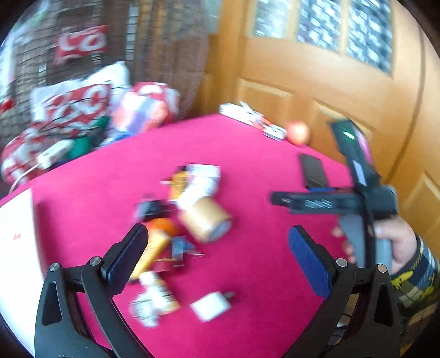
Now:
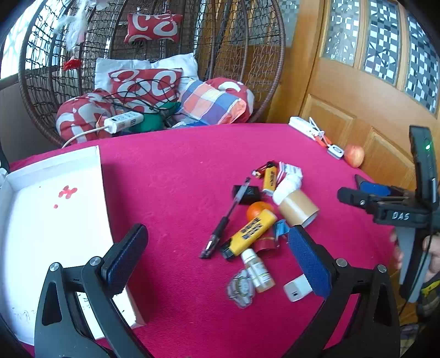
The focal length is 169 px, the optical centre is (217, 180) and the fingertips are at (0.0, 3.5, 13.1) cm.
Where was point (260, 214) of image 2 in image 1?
[153, 235]
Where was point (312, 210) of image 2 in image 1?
[218, 218]
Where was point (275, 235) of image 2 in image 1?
[171, 256]
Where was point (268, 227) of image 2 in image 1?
[161, 248]
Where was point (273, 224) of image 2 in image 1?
[168, 243]
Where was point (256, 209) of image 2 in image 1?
[154, 228]
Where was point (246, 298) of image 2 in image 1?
[149, 321]
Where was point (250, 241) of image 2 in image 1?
[144, 265]
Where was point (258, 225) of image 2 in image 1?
[151, 247]
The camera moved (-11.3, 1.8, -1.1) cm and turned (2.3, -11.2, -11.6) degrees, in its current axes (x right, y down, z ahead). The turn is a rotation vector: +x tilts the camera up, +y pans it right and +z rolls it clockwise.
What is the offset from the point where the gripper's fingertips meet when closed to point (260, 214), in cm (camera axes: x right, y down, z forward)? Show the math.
Match in image 1: (153, 235)
Lens distortion: too large to triangulate
Depth ≈ 21.0 cm
Right of the camera ≈ 5.6 cm
Down from the camera ≈ 4.4 cm
Offset = (right, down, depth) - fingertips = (5.6, 4.4, 21.0) - (0.0, 3.5, 13.1) = (5.6, 0.9, 7.9) cm
If I closed now, would that point be between the fingertips? no
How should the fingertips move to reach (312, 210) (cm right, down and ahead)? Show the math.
Match in image 1: (218, 218)
Lens distortion: too large to triangulate
Depth ≈ 21.9 cm
Right of the camera ≈ 14.1 cm
Down from the camera ≈ 4.5 cm
Offset = (right, down, depth) - fingertips = (14.1, 4.5, 21.9) - (0.0, 3.5, 13.1) = (14.1, 1.0, 8.8) cm
If I closed now, would that point be between the fingertips? no
